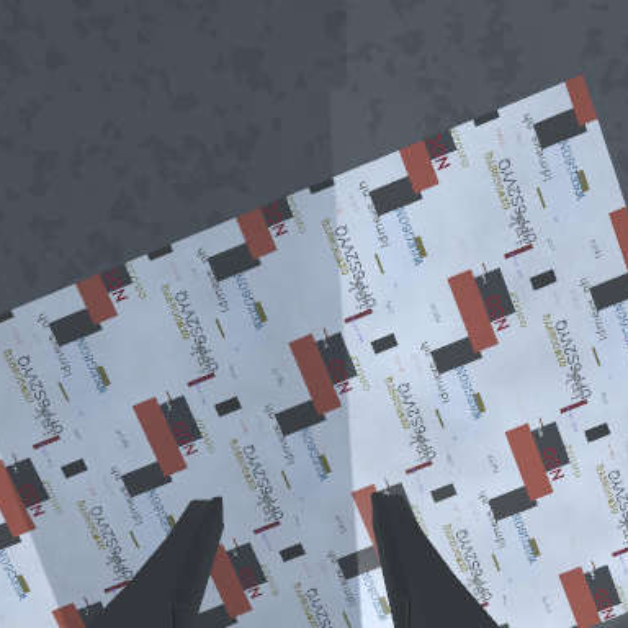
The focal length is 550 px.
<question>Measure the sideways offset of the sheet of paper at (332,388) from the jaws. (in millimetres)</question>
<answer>12 mm right</answer>
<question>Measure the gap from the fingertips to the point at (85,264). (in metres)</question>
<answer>approx. 0.131 m</answer>
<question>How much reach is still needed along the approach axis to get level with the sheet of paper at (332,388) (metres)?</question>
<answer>approx. 0.087 m</answer>
